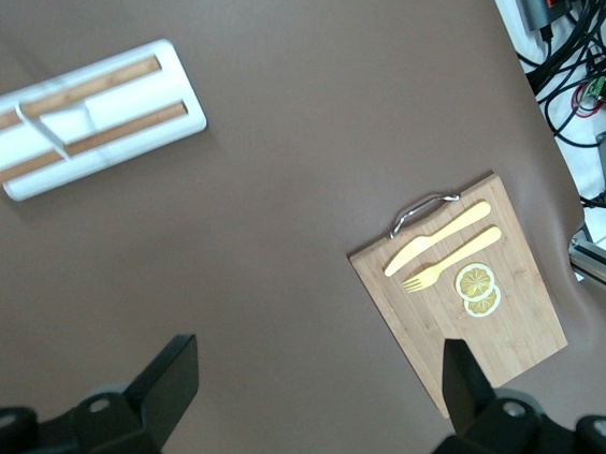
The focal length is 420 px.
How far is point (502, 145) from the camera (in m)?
0.589
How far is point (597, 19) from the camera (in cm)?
52.7
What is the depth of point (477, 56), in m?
0.550
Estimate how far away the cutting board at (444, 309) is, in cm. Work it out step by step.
Real size ~ 24.3 cm
Edge pixels: (395, 338), (533, 258)
Apparent size = sqrt((533 - 395)**2 + (338 - 258)**2) = 160 px
Depth = focal length * real size / apparent size = 420 * 24.3 / 160 = 63.8 cm
